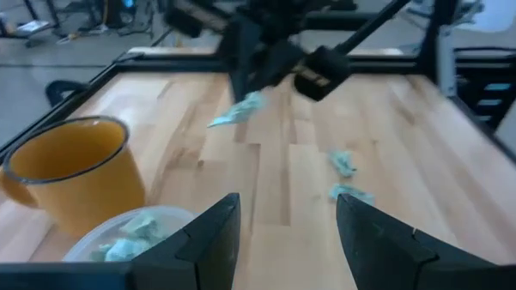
Does the amber mug appear on the left or right relative to the tool tip?
a: left b: right
a

How far in front of the end effector tip, along its axis, is the amber mug?
a: 6.3 cm b: 12.9 cm
b

